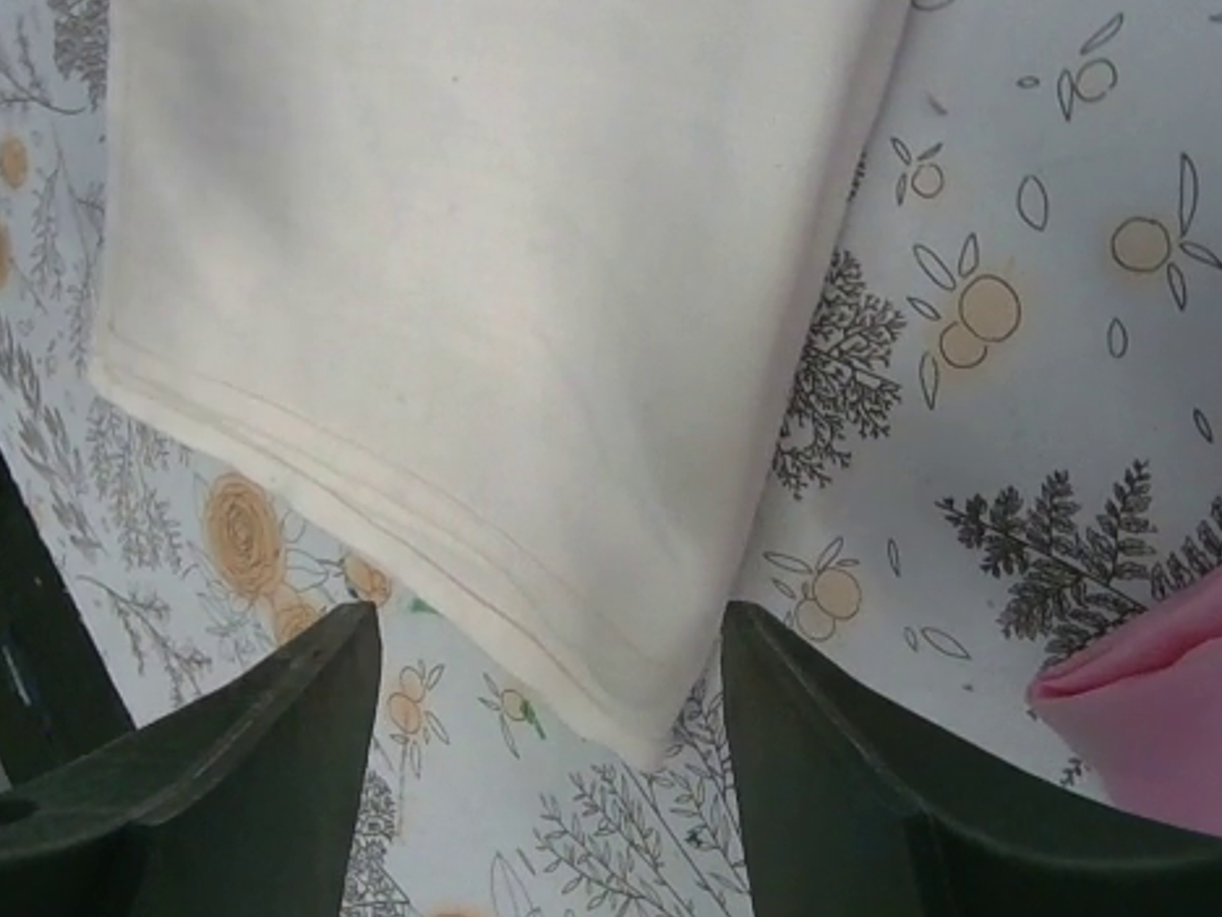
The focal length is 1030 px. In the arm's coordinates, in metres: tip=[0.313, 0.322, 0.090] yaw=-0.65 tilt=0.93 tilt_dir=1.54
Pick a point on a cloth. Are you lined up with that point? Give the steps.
Cloth: at (484, 142)
Going straight down, the gripper lands at: (772, 545)
Gap right in the picture: about -0.072 m
Gap up in the picture: about 0.085 m
Picture right, in the arm's axes = (cos(yaw), sin(yaw)) = (cos(-0.65), sin(-0.65)) = (0.796, -0.605)
Picture up, in the arm's axes = (-sin(yaw), cos(yaw)) = (0.605, 0.796)
Move = gap right * picture right + gap up * picture up = -0.072 * (0.796, -0.605) + 0.085 * (0.605, 0.796) = (-0.006, 0.111) m
Goal = tip + move = (0.313, 0.322) + (-0.006, 0.111) = (0.307, 0.433) m
Length of the move = sqrt((-0.006)^2 + 0.111^2) = 0.111 m
Lined up (within 0.02 m)? 0.111 >= 0.02, so no
